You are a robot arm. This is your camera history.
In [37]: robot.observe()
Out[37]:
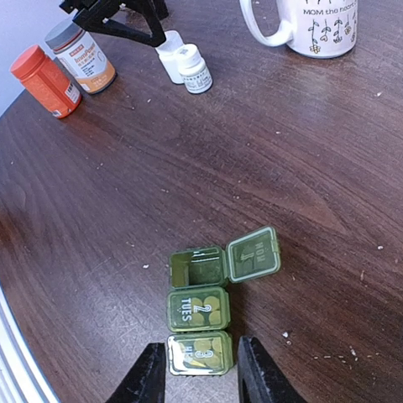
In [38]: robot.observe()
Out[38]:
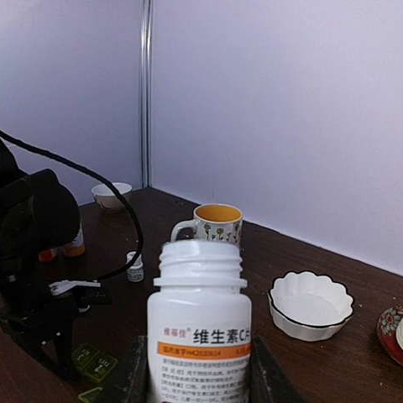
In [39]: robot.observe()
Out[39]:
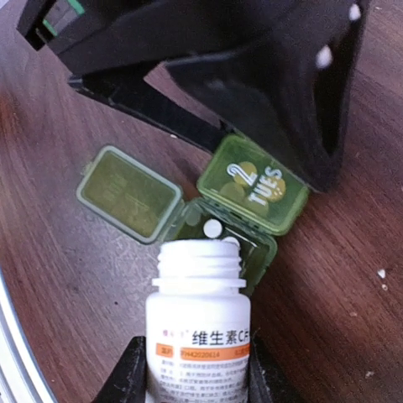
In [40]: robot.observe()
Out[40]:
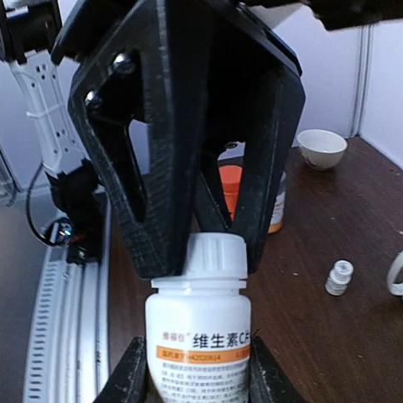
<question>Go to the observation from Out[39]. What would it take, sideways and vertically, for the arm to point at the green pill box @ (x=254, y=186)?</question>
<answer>Right by 0.020 m / up by 0.051 m.</answer>
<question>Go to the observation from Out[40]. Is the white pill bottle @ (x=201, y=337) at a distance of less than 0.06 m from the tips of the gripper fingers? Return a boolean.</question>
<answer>True</answer>
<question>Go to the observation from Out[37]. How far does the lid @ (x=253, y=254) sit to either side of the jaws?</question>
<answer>Right by 0.033 m.</answer>
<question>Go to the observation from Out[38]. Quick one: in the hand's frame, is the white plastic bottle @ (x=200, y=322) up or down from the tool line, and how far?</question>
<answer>Up by 0.025 m.</answer>
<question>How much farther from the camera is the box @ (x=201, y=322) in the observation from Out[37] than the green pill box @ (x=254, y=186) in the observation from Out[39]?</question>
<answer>0.068 m.</answer>
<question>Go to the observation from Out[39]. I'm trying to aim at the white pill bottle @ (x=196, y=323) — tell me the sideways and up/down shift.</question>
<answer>Left by 0.001 m / up by 0.026 m.</answer>
